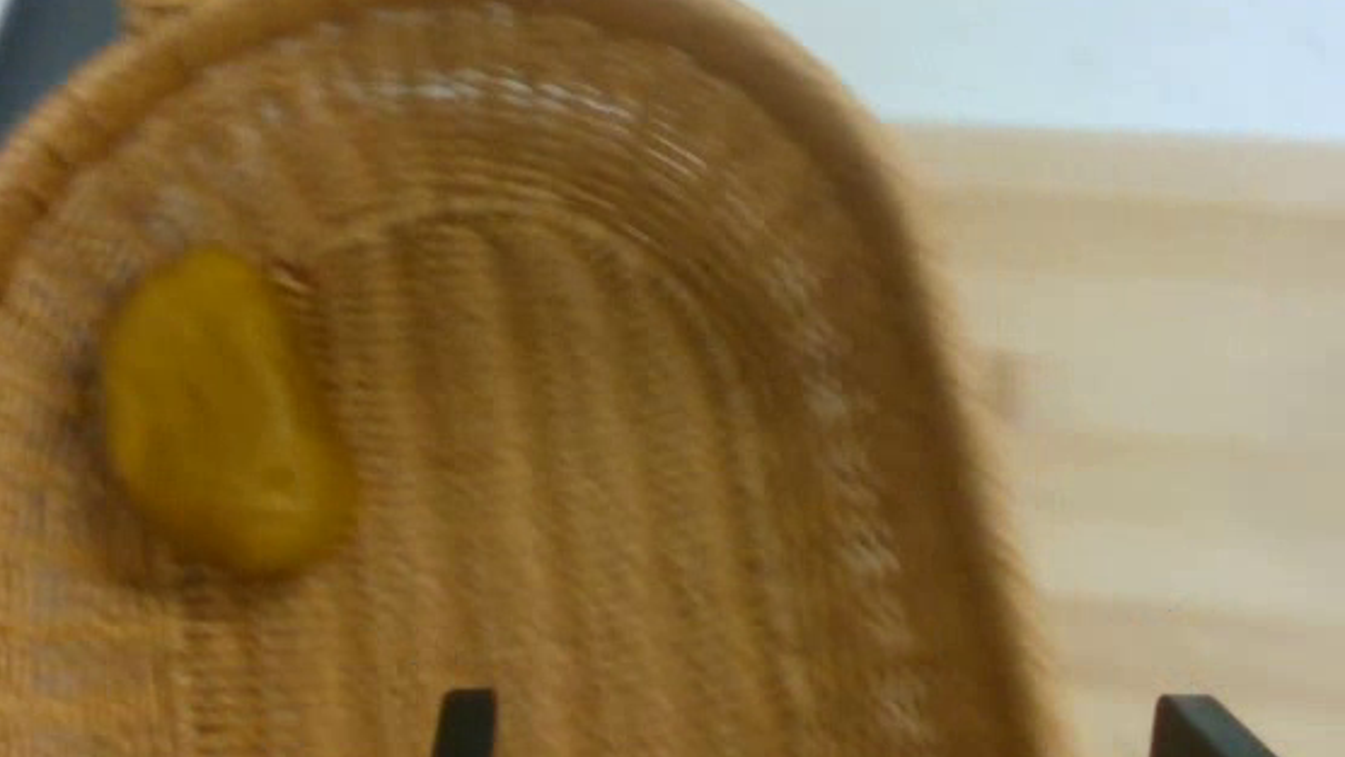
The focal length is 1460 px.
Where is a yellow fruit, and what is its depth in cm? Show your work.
Pixel: (218, 443)
Opposite edges: (160, 269), (272, 576)
Apparent size = √((272 - 160)² + (576 - 269)²) = 327 px
True size ≈ 8.5 cm
Depth = focal length · true size / apparent size = 1460 · 8.5 / 327 = 38.0 cm
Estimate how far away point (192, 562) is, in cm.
40.4
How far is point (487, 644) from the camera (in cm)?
39.6
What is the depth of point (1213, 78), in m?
0.423
